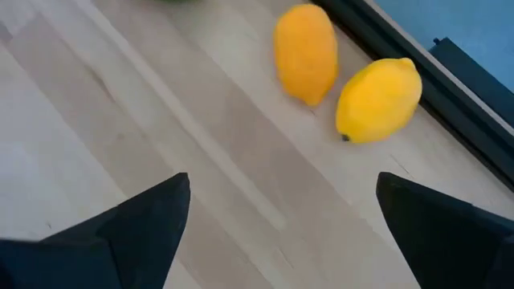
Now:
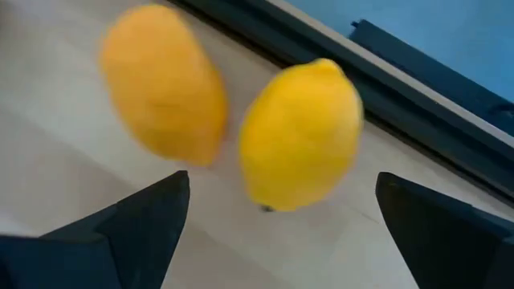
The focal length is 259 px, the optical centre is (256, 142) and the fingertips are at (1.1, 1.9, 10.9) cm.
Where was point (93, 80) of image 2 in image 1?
[254, 41]
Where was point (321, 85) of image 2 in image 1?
[400, 73]
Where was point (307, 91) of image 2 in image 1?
[390, 74]
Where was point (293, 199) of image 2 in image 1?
[363, 136]
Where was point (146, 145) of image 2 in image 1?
[282, 85]
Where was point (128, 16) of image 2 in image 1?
[296, 9]
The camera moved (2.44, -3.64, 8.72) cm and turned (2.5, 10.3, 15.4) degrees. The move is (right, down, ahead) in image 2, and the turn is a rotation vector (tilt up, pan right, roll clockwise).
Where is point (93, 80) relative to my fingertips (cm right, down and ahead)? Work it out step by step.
Same point in image 1: (254, 41)
Lens distortion: small
With the camera's turn undone = (254, 41) rotated by (-2.5, -10.3, -15.4) degrees = (182, 62)
Shift in x = 182 - 93 = 89 px
Pixels from centre = 182 - 256 = -74 px
Depth = (focal length × move right - pixels from centre × move ahead) / shift = (259 × 2.44 - (-74) × 8.72) / 89 = (631.96 - (-645.28)) / 89 = 1277.24 / 89 = 14.4 cm
Right of the camera = (x - centre x) × depth / focal length = (93 - 256) × 14.4 / 259 = -9.1 cm
Down from the camera = (y - centre y) × depth / focal length = (80 - 142) × 14.4 / 259 = -3.4 cm
From the fingertips = (right, down, depth) - fingertips = (-9.1, -3.4, 14.4) - (1.1, 1.9, 10.9) = (-10.2, -5.3, 3.5) cm
Is that point where the fingertips would close? no
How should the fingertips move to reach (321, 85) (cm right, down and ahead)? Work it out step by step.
Same point in image 1: (400, 73)
Lens distortion: small
With the camera's turn undone = (400, 73) rotated by (-2.5, -10.3, -15.4) degrees = (324, 62)
Shift in y = 62 - 85 = -23 px
Pixels from centre = 62 - 142 = -80 px
Depth = (focal length × move down - pixels from centre × move ahead) / shift = (259 × (-3.64) - (-80) × 8.72) / (-23) = (-942.76 - (-697.6)) / (-23) = -245.16 / (-23) = 10.7 cm
Right of the camera = (x - centre x) × depth / focal length = (321 - 256) × 10.7 / 259 = 2.7 cm
Down from the camera = (y - centre y) × depth / focal length = (85 - 142) × 10.7 / 259 = -2.4 cm
From the fingertips = (right, down, depth) - fingertips = (2.7, -2.4, 10.7) - (1.1, 1.9, 10.9) = (1.6, -4.3, -0.2) cm
Is that point where the fingertips would close? no
